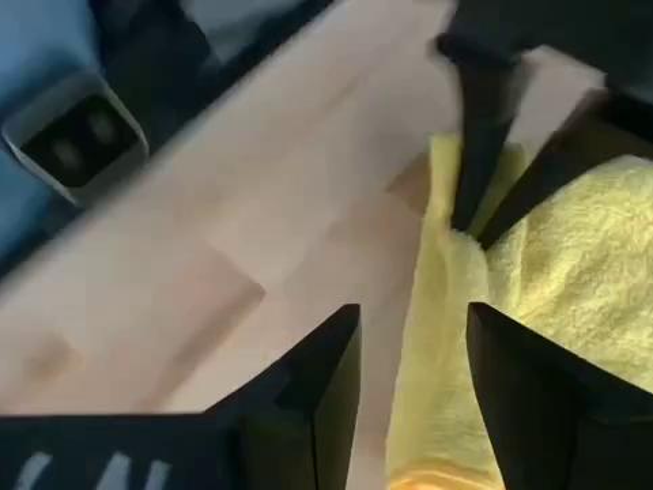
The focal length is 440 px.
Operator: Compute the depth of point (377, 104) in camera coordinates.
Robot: 8.9 in
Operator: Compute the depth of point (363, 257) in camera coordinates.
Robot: 7.6 in
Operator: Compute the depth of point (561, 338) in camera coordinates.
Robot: 6.3 in
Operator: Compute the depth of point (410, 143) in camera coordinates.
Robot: 8.4 in
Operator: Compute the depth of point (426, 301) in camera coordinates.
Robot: 6.8 in
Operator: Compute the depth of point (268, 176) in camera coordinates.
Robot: 8.6 in
